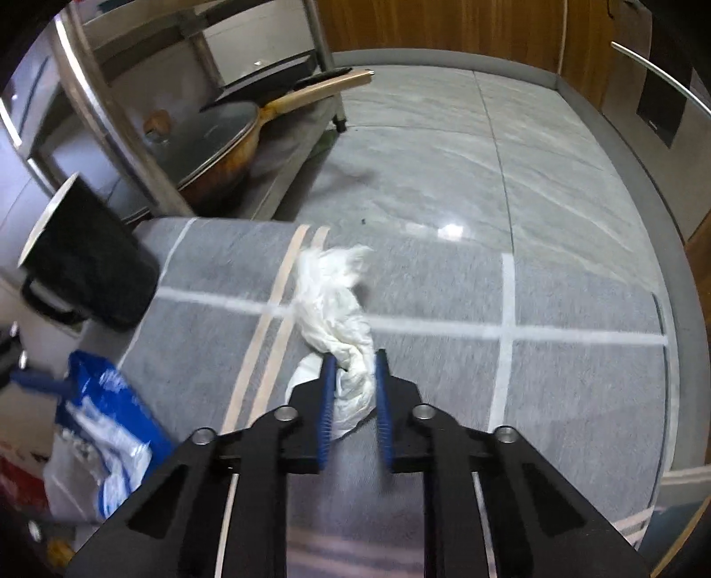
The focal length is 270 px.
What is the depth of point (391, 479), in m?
0.103
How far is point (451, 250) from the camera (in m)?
0.153
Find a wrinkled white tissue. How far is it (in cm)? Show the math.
Position in the image: (332, 322)
Endpoints: (308, 343), (372, 341)
Span in the image = √((372 − 308)² + (343 − 341)²) = 64 px
Physical span ≈ 3.1 cm
Distance from the camera = focal length × physical span / span in the image = 270 × 3.1 / 64 = 13.1 cm
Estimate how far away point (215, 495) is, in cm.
5.1
